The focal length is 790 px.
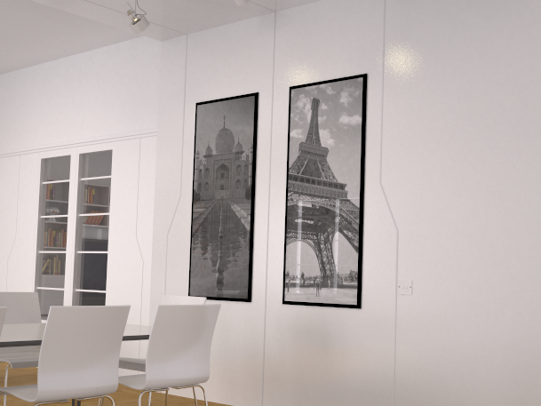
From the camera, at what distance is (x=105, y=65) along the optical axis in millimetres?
8608

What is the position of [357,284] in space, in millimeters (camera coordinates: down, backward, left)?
(612, -5850, -652)

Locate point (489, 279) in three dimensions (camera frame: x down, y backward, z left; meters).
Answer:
(0.51, -5.13, -1.45)

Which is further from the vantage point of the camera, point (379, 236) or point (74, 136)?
point (74, 136)

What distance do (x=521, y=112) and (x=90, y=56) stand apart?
528cm

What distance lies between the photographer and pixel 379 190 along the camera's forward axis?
580 centimetres

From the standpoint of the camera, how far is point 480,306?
5.15 metres

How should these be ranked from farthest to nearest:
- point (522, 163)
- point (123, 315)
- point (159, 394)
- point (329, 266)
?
1. point (159, 394)
2. point (329, 266)
3. point (522, 163)
4. point (123, 315)

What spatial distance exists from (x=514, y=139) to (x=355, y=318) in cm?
177

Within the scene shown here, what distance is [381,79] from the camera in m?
5.89

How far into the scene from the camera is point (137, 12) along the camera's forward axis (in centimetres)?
692

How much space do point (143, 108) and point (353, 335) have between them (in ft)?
11.6

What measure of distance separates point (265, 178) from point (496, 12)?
233cm

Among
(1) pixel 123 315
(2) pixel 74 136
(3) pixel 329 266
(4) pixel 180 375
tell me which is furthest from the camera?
(2) pixel 74 136

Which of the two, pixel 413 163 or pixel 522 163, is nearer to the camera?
pixel 522 163

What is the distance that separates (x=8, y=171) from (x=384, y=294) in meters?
5.82

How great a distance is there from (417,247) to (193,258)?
2.35m

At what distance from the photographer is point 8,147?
32.3 ft

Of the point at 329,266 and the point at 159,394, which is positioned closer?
the point at 329,266

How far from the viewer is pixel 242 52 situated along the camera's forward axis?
694cm

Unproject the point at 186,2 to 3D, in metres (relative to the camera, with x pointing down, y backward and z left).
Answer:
(-1.64, -6.59, 0.69)

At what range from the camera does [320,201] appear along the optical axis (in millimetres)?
6160

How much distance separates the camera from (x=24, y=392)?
13.5 feet
